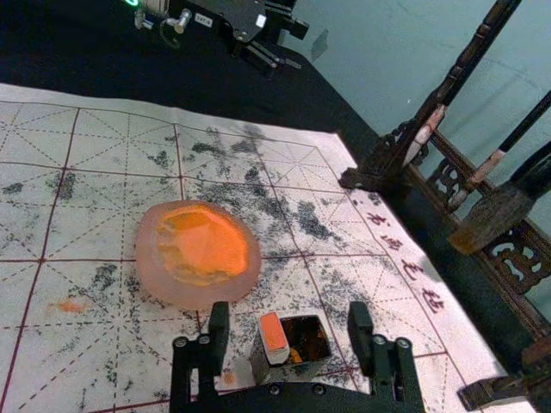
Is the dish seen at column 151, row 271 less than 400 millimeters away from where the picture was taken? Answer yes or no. yes
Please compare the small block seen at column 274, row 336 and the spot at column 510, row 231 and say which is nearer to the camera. small block seen at column 274, row 336
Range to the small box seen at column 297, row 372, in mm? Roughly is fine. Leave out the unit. 191
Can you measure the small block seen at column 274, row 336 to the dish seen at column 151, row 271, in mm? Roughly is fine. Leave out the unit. 104
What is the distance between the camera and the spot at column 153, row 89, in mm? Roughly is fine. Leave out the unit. 446
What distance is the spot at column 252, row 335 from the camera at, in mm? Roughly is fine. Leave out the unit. 233
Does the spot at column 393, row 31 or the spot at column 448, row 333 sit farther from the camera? spot at column 393, row 31
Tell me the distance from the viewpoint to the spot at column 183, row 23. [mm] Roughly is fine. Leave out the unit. 328
